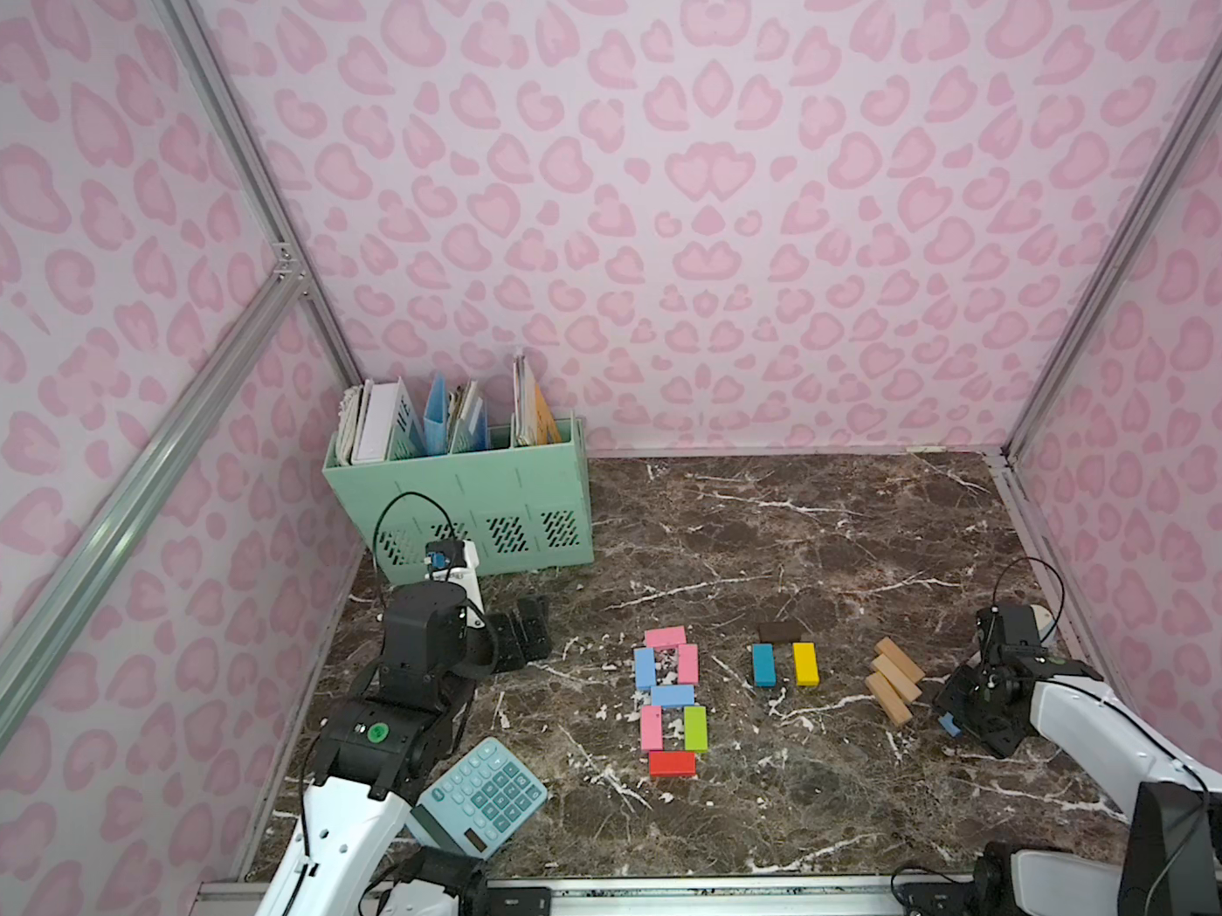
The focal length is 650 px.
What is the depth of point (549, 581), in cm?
106.2
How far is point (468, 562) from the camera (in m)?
0.666
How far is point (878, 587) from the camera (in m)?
1.047
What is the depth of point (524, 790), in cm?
84.0
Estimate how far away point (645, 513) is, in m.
1.154
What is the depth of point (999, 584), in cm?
106.1
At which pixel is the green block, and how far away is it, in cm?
(695, 719), 90.3 cm
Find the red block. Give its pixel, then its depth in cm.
(666, 763), 86.7 cm
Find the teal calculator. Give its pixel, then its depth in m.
(479, 803), 0.820 m
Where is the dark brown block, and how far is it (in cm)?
(770, 630), 99.3 cm
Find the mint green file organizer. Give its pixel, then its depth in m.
(525, 506), 0.954 m
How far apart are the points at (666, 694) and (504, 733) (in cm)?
22.9
